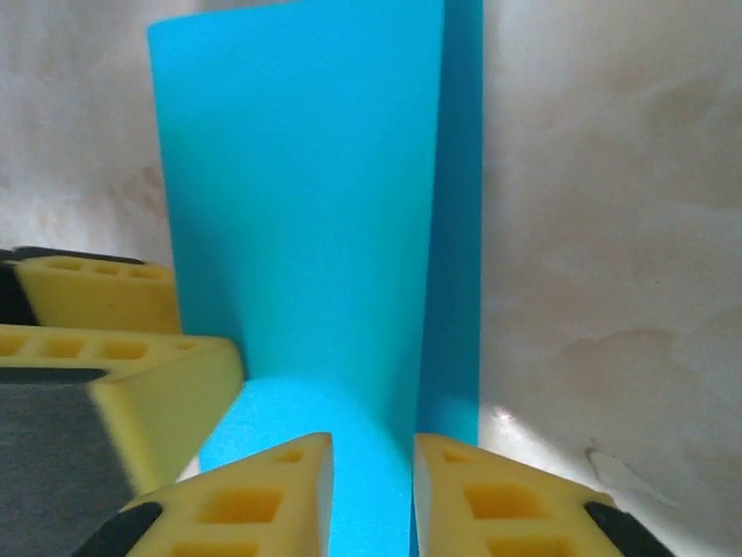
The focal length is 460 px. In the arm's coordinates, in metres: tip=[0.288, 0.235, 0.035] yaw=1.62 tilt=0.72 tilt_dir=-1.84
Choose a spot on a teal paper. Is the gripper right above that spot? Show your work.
Teal paper: at (297, 109)
Spot straight below the gripper: (408, 430)
Gap right in the picture ≈ -0.028 m
Gap up in the picture ≈ 0.069 m
Picture right, in the arm's axes = (cos(yaw), sin(yaw)) = (cos(1.62), sin(1.62)) = (-0.049, 0.999)
Picture up, in the arm's axes = (-sin(yaw), cos(yaw)) = (-0.999, -0.049)
Move = gap right × picture right + gap up × picture up = -0.028 × (-0.049, 0.999) + 0.069 × (-0.999, -0.049) = (-0.068, -0.031) m
New position = tip + move = (0.288, 0.235) + (-0.068, -0.031) = (0.220, 0.204) m
Distance to move = √((-0.068)² + (-0.031)²) = 0.075 m
Lined up (within 0.02 m)? 0.075 ≥ 0.02, so no
